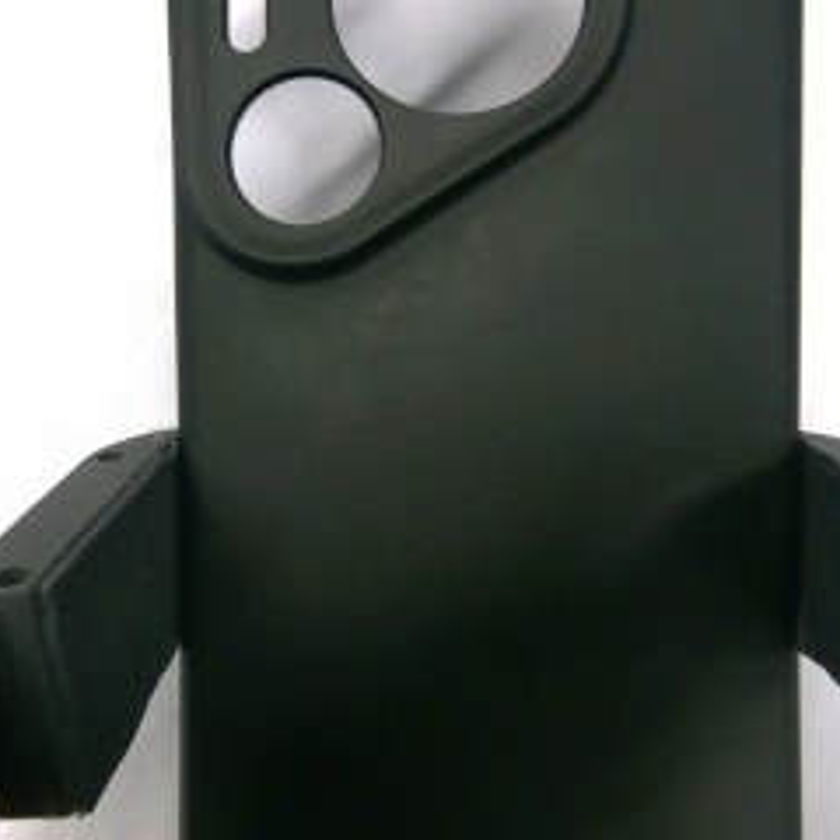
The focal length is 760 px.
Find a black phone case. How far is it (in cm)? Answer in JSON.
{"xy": [488, 358], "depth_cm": 8.3}
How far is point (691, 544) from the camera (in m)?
0.08
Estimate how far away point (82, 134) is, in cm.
12.1
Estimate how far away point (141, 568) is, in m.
0.08
